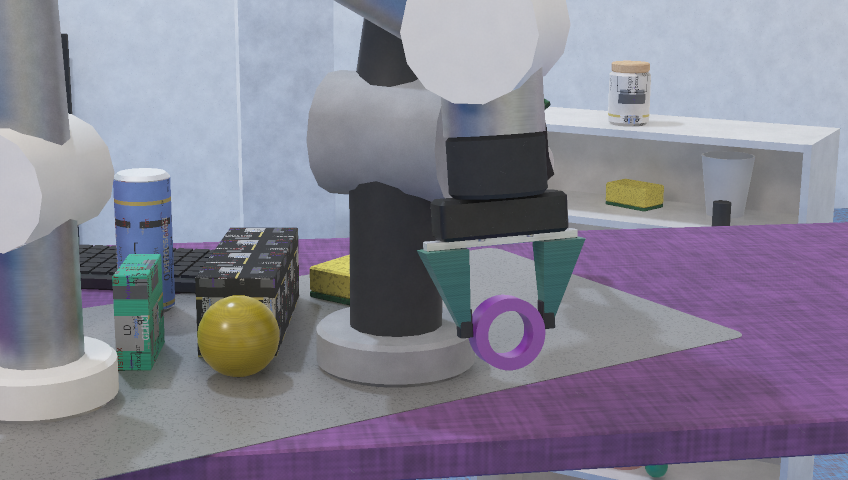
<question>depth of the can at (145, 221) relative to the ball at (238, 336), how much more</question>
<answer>about 0.182 m</answer>
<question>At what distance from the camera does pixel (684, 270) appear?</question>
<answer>about 1.426 m</answer>
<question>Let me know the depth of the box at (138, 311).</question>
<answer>about 1.078 m</answer>
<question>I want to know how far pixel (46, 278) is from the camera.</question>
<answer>about 0.973 m</answer>
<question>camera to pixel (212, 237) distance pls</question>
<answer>about 4.644 m</answer>
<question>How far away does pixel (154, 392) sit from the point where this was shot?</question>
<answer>about 1.039 m</answer>
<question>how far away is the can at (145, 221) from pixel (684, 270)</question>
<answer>about 0.582 m</answer>
